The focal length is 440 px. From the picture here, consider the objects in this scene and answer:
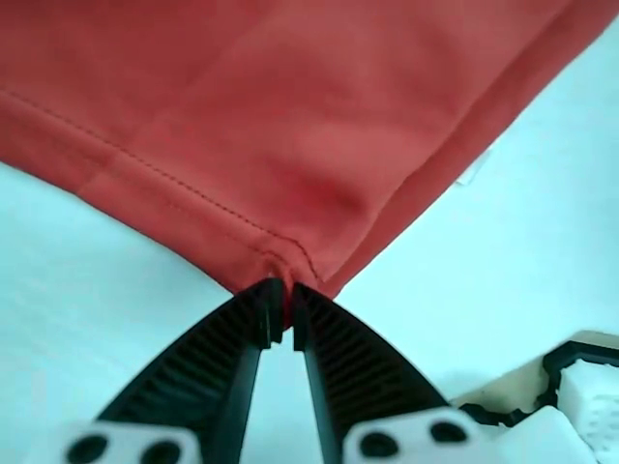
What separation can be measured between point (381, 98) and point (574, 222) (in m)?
0.09

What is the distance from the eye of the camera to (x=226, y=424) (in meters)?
0.09

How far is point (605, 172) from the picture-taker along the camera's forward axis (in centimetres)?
15.5

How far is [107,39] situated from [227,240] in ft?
0.22

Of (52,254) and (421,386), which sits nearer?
(421,386)

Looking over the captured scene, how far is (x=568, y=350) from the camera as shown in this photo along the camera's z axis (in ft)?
0.65

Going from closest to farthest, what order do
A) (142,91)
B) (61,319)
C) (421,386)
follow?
(421,386), (142,91), (61,319)

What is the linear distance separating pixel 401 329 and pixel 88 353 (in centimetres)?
12.4

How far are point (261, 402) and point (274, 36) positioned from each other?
150 millimetres

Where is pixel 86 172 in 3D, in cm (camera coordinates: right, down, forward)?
(-6.7, -1.8, 13.3)

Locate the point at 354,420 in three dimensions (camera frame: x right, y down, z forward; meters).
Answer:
(0.008, 0.034, 0.081)

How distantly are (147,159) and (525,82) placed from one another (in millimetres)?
117

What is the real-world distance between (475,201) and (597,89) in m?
0.05

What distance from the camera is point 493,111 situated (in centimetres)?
13.6

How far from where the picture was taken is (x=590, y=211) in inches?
6.40

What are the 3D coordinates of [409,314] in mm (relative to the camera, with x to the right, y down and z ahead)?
(41, 33, 179)

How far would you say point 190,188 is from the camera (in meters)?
0.14

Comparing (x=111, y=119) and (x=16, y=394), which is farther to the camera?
(x=16, y=394)

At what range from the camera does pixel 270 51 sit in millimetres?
123

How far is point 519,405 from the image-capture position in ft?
0.73

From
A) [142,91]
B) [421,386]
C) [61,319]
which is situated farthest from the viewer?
[61,319]

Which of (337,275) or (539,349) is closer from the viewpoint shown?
(337,275)

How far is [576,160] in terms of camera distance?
152 millimetres
